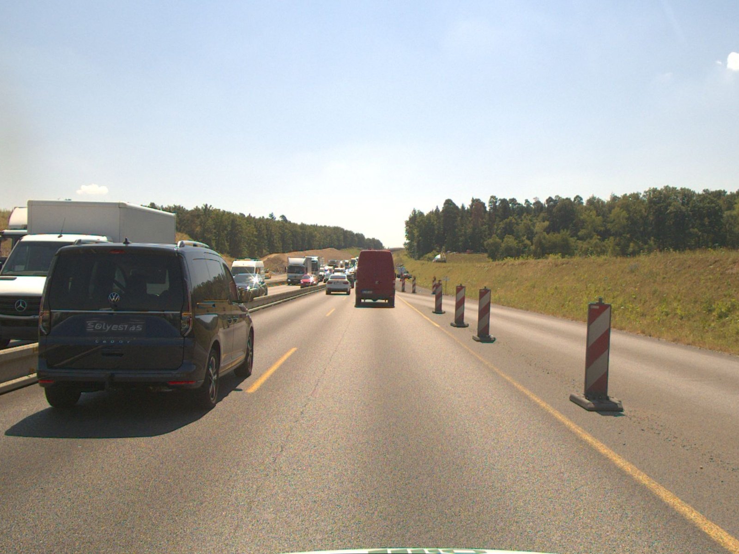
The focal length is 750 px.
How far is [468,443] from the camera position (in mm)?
6802

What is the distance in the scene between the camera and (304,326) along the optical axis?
838 inches

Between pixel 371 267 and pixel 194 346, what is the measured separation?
2839 centimetres

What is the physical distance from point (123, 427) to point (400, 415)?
2.84 meters

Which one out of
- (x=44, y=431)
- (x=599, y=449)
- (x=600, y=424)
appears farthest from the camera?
(x=600, y=424)

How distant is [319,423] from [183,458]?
1585 millimetres

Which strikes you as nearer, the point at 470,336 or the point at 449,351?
the point at 449,351

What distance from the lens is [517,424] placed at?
299 inches

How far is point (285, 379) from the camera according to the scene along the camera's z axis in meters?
10.8

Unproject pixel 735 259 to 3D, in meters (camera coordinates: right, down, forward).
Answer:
(13.85, -0.62, 27.89)

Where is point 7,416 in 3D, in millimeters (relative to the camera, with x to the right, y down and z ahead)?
(-3819, 1405, 7971)

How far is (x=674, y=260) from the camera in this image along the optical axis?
33666 mm

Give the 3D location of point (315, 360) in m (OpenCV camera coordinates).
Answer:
(-0.96, 1.41, 13.33)

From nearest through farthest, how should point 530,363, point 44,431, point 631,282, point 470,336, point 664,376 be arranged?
point 44,431, point 664,376, point 530,363, point 470,336, point 631,282

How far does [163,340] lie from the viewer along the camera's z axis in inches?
273

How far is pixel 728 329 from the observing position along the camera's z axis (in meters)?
22.0

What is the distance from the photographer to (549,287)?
155 ft

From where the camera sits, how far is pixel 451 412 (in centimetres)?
818

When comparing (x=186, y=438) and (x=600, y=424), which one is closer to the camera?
(x=186, y=438)

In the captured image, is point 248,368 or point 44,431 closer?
point 44,431

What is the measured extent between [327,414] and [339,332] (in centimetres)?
1139

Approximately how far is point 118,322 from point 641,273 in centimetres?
3226

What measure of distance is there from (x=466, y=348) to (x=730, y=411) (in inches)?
285
